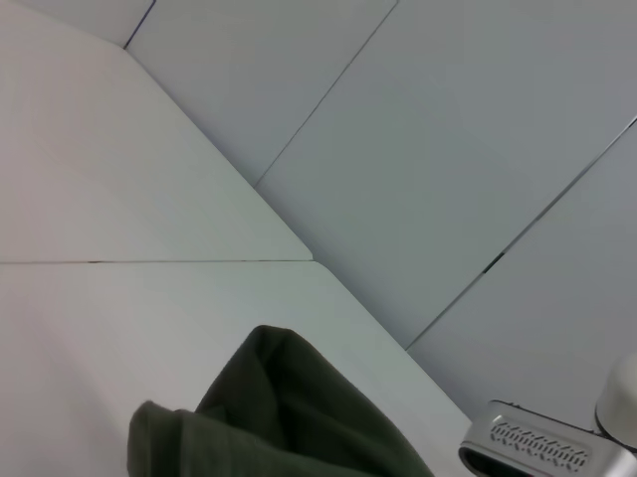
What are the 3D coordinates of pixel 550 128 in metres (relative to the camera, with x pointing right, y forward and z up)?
(0.342, 0.875, 0.164)

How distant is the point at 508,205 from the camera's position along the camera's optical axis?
90.5 cm

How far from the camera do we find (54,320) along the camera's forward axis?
472 millimetres

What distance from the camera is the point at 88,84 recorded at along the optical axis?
3.037 ft

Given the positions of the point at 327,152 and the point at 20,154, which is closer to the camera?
the point at 20,154

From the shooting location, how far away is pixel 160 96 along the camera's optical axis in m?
1.129

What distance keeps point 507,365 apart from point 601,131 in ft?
1.182

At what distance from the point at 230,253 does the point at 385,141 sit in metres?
0.354

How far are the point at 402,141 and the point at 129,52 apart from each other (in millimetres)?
597

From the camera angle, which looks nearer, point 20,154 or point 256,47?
point 20,154

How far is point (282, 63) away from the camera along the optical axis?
107.3 cm

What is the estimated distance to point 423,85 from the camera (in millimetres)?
961

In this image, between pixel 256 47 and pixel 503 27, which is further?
pixel 256 47

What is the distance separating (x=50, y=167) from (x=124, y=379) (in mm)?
297

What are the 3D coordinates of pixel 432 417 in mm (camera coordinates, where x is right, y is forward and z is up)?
(159, 804, -232)

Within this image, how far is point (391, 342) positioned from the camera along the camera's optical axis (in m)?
0.919

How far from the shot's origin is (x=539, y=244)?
88.6 centimetres

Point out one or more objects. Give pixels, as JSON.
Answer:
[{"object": "shirt", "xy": [290, 418]}]
